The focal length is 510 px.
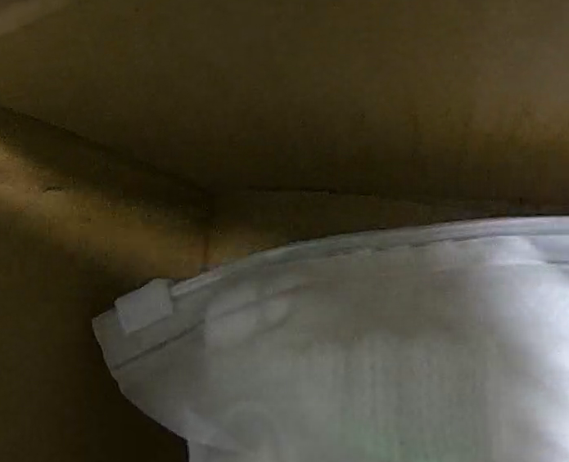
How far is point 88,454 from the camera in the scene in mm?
101

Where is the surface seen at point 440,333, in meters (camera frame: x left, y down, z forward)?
(-0.022, 0.014, 0.068)

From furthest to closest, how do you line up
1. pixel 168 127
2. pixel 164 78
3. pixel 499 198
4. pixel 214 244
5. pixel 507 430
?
pixel 214 244 > pixel 499 198 > pixel 168 127 > pixel 164 78 > pixel 507 430

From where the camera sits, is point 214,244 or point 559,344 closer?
point 559,344

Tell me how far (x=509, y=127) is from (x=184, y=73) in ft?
0.19

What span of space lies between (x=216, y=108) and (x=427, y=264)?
4.9 centimetres

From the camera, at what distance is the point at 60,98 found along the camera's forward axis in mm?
86

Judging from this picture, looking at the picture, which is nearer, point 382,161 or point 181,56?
point 181,56

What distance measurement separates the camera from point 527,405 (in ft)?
0.20

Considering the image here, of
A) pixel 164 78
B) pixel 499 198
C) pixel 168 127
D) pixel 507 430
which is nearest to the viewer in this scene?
pixel 507 430

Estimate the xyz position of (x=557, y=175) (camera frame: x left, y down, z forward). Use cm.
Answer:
(-6.0, -1.5, 10.2)

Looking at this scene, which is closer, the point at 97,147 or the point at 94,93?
the point at 94,93

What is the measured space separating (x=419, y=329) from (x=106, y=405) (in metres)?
0.08

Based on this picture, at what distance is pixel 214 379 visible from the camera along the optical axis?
7.8 centimetres

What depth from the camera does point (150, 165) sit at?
0.406 feet

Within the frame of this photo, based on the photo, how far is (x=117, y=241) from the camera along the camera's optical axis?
0.12 m

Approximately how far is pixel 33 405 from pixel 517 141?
0.11m

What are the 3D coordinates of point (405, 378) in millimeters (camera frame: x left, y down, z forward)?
(-17, 21, 67)

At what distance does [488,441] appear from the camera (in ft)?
0.20

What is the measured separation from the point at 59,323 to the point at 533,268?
0.295 feet

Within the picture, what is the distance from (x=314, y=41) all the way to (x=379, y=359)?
4.7 cm

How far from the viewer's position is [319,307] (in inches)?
2.98

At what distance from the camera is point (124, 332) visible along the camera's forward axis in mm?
89
